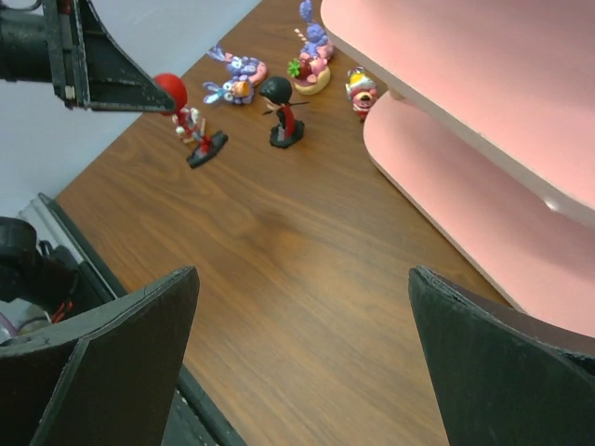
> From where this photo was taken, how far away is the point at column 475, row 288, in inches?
13.6in
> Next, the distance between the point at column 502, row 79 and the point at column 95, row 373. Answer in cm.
24.4cm
